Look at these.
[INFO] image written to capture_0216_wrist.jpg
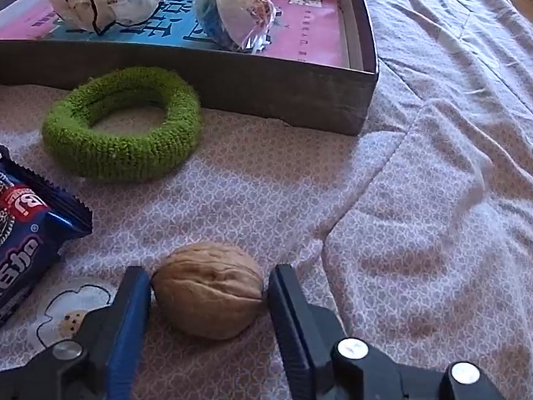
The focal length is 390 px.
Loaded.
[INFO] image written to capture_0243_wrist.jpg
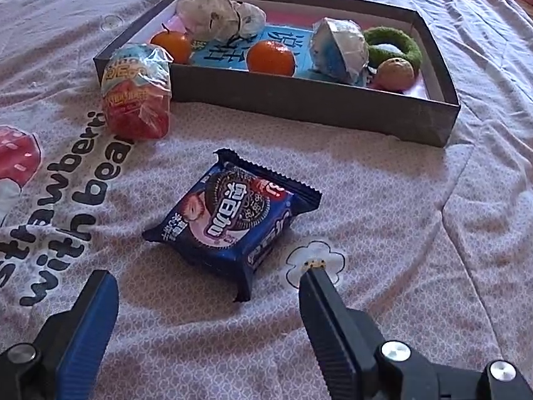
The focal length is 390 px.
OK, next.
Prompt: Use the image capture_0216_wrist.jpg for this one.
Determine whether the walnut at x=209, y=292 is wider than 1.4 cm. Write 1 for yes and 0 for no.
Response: 1

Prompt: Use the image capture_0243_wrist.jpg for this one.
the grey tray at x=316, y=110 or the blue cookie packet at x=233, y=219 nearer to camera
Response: The blue cookie packet.

